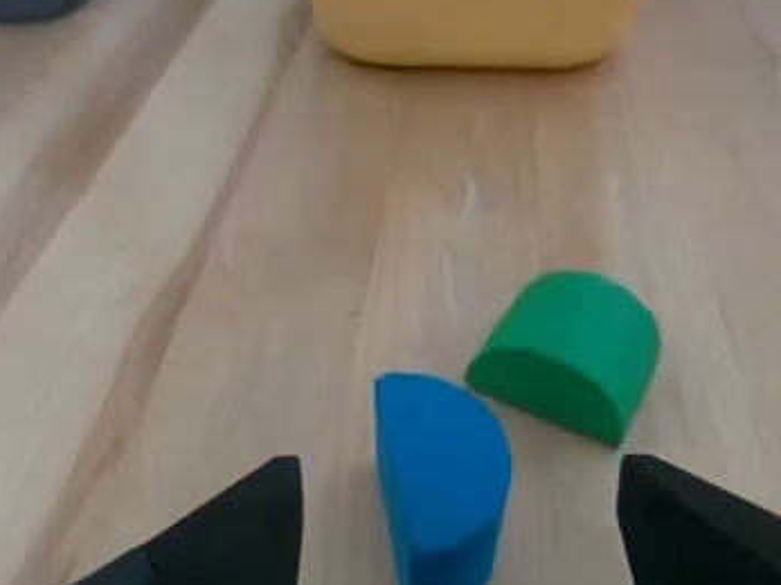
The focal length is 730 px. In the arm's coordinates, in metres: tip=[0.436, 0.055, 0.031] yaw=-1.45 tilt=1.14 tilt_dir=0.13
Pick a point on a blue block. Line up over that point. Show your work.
Blue block: pixel (442, 448)
Spot straight below the gripper: (455, 518)
Gap right in the image: about -0.002 m
Gap up in the image: about 0.012 m
Image right, in the arm's axes = (cos(yaw), sin(yaw)) = (cos(-1.45), sin(-1.45)) = (0.121, -0.993)
Image up, in the arm's axes = (-sin(yaw), cos(yaw)) = (0.993, 0.121)
Move = gap right * image right + gap up * image up = -0.002 * (0.121, -0.993) + 0.012 * (0.993, 0.121) = (0.012, 0.003) m
New position = tip + move = (0.436, 0.055) + (0.012, 0.003) = (0.448, 0.058) m
Length of the move = sqrt(0.012^2 + 0.003^2) = 0.012 m
Lined up already (within 0.02 m)? 0.012 < 0.02, so yes
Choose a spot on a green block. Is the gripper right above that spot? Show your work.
Green block: pixel (568, 358)
Spot straight below the gripper: (455, 518)
Gap right in the image: about 0.026 m
Gap up in the image: about 0.043 m
Image right, in the arm's axes = (cos(yaw), sin(yaw)) = (cos(-1.45), sin(-1.45)) = (0.121, -0.993)
Image up, in the arm's axes = (-sin(yaw), cos(yaw)) = (0.993, 0.121)
Move = gap right * image right + gap up * image up = 0.026 * (0.121, -0.993) + 0.043 * (0.993, 0.121) = (0.046, -0.021) m
New position = tip + move = (0.436, 0.055) + (0.046, -0.021) = (0.482, 0.034) m
Length of the move = sqrt(0.046^2 + (-0.021)^2) = 0.051 m
Lined up (within 0.02 m)? 0.051 >= 0.02, so no
